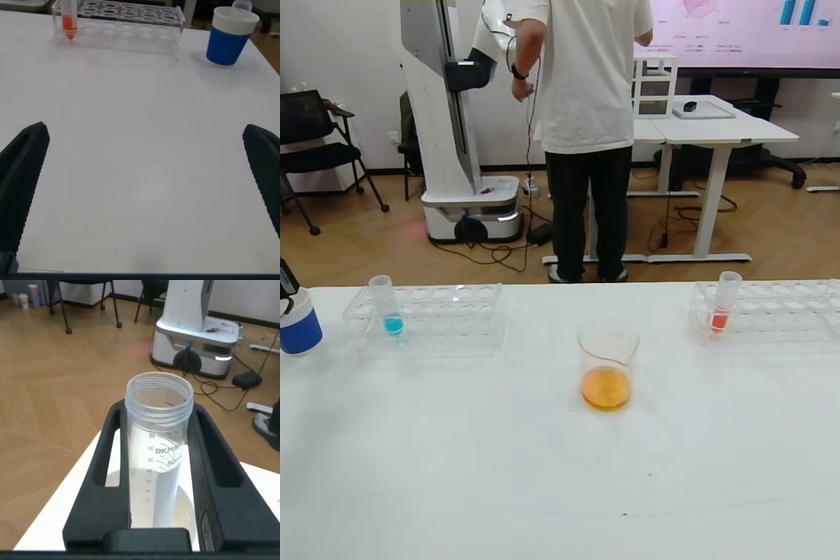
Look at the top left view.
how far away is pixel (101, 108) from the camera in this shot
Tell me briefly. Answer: About 367 millimetres from the camera.
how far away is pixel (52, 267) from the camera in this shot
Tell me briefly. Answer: About 206 millimetres from the camera.
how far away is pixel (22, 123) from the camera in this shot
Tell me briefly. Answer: About 325 millimetres from the camera.
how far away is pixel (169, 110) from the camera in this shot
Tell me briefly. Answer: About 384 millimetres from the camera.
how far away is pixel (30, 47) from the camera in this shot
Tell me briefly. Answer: About 480 millimetres from the camera.
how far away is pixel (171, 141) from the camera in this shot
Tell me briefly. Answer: About 334 millimetres from the camera.
